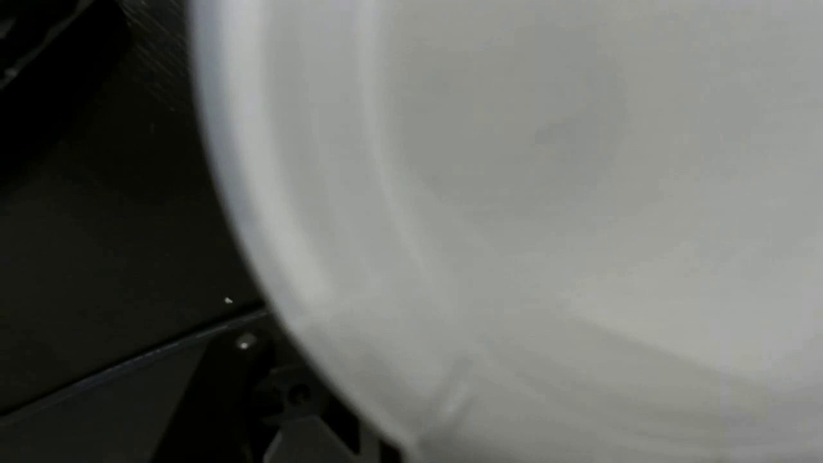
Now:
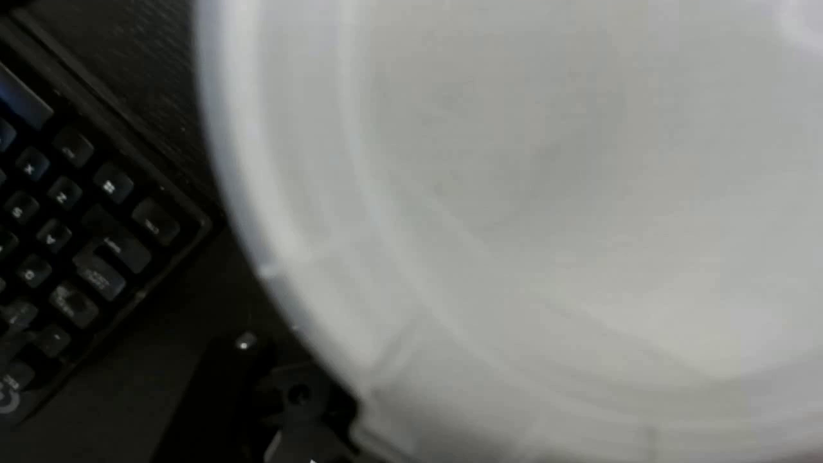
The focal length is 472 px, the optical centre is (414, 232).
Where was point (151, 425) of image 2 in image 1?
[43, 253]
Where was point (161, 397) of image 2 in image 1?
[53, 220]
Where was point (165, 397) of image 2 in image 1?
[58, 221]
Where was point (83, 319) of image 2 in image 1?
out of view
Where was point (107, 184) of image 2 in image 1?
out of view
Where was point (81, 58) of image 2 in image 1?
out of view
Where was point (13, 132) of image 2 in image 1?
out of view
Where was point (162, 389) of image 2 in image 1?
[54, 211]
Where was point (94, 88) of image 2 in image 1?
out of view
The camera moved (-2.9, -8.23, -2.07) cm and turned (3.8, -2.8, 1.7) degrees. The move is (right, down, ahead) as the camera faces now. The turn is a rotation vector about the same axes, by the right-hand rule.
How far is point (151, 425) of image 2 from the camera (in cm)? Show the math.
In image 1: (43, 253)
Lens distortion: small
With the camera's turn undone = (43, 253) rotated by (-3.8, 2.8, -1.7) degrees = (78, 294)
Disparity in y = 294 - 425 = -131 px
Pixels from centre = 294 - 232 = 62 px
Depth = (focal length * move down - pixels from centre * move ahead) / disparity = (472 * (-8.23) - 62 * (-2.07)) / (-131) = (-3884.56 - (-128.34)) / (-131) = -3756.22 / (-131) = 28.7 cm
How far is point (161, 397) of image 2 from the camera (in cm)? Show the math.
In image 1: (53, 220)
Lens distortion: small
With the camera's turn undone = (53, 220) rotated by (-3.8, 2.8, -1.7) degrees = (88, 261)
Disparity in y = 261 - 397 = -136 px
Pixels from centre = 261 - 232 = 29 px
Depth = (focal length * move down - pixels from centre * move ahead) / disparity = (472 * (-8.23) - 29 * (-2.07)) / (-136) = (-3884.56 - (-60.03)) / (-136) = -3824.53 / (-136) = 28.1 cm
